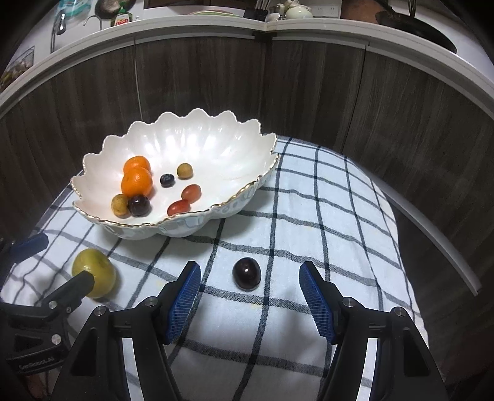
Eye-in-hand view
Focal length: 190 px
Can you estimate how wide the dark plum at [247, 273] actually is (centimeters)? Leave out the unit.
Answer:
2.3
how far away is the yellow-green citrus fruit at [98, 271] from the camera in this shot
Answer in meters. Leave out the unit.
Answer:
0.121
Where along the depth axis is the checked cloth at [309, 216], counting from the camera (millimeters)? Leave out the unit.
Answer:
228
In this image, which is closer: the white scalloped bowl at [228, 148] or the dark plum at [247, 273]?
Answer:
dark plum
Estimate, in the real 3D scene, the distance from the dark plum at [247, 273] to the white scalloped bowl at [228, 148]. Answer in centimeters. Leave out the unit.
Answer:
22.1
